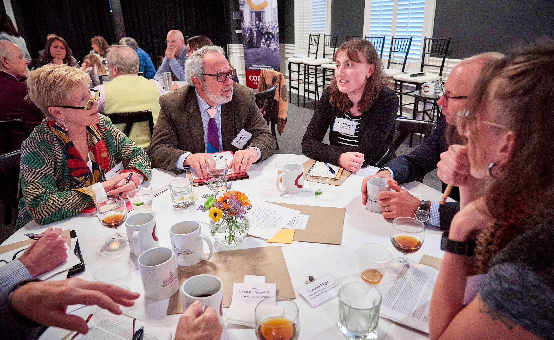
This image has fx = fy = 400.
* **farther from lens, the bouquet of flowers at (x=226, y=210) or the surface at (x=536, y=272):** bouquet of flowers at (x=226, y=210)
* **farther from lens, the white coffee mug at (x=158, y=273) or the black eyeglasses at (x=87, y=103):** black eyeglasses
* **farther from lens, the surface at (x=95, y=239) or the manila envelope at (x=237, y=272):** surface at (x=95, y=239)
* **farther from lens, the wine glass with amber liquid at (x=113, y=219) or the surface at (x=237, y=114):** surface at (x=237, y=114)
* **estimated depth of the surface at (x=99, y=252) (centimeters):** 90.4
